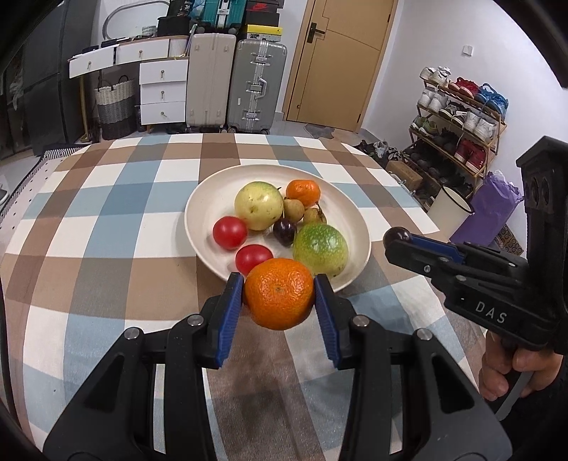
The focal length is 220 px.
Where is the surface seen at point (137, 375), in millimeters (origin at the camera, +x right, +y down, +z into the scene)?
(-44, 48, 45)

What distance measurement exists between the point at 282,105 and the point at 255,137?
1765 millimetres

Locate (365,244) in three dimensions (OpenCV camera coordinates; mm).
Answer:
(93, 24, 219)

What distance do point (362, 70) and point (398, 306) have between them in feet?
7.796

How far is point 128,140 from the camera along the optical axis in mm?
343

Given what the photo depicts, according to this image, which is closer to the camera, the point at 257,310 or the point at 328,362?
the point at 257,310

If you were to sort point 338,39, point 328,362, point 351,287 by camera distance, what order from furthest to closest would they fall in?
point 338,39 > point 351,287 > point 328,362

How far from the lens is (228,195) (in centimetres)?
26.1

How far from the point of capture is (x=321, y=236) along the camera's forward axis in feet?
0.577

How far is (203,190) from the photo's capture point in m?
0.235

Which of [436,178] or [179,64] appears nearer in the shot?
[179,64]

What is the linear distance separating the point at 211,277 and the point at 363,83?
244.7 cm

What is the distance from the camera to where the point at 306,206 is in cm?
25.7

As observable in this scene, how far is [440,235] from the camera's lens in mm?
305

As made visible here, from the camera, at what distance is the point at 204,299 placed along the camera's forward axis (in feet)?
0.549

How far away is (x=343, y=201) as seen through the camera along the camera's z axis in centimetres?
27.2

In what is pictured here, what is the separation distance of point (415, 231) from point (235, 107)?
1.441 m

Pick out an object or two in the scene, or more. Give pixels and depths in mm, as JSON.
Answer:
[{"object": "door", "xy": [341, 64], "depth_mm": 1663}, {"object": "white plate", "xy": [199, 212], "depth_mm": 218}, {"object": "checked bench", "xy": [106, 220], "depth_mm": 200}]
